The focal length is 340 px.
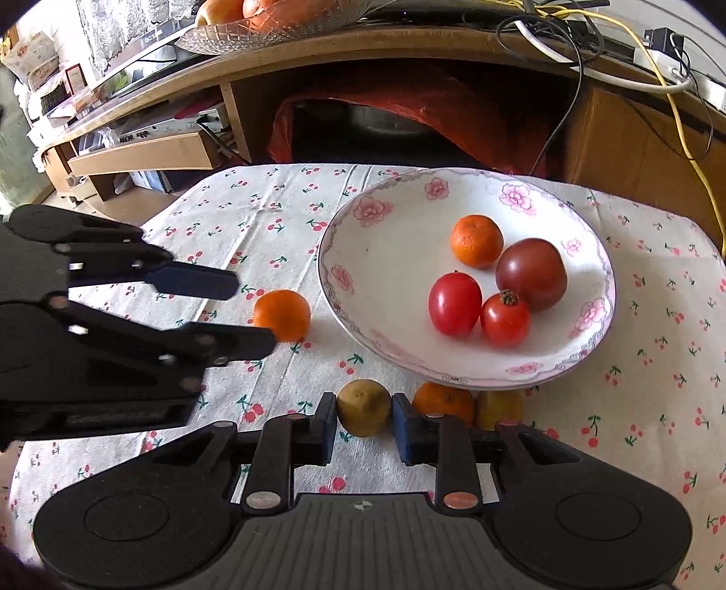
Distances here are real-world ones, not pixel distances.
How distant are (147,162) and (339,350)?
0.484 metres

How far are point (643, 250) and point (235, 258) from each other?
0.337 meters

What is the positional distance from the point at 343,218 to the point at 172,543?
208 millimetres

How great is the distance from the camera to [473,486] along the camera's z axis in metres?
0.061

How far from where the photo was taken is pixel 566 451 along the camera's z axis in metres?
0.067

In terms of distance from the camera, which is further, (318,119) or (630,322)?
(318,119)

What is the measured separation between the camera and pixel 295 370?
18.9 centimetres

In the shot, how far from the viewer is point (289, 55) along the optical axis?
9.74 inches

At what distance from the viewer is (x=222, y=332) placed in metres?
0.138

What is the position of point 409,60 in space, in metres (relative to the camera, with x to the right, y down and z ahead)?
(0.060, -0.350, 0.351)

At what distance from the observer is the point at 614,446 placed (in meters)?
0.134

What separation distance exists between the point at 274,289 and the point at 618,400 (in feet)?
0.761

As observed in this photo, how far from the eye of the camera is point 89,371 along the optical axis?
0.074 metres

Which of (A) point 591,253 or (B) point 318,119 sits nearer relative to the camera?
(A) point 591,253

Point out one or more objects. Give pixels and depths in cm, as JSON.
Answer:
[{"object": "yellow fruit", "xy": [363, 407], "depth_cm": 14.0}, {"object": "plate", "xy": [377, 291], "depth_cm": 20.5}]

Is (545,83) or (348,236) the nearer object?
(348,236)

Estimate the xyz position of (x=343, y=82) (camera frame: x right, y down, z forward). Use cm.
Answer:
(-2.8, -30.9, 35.8)

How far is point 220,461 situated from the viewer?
72mm
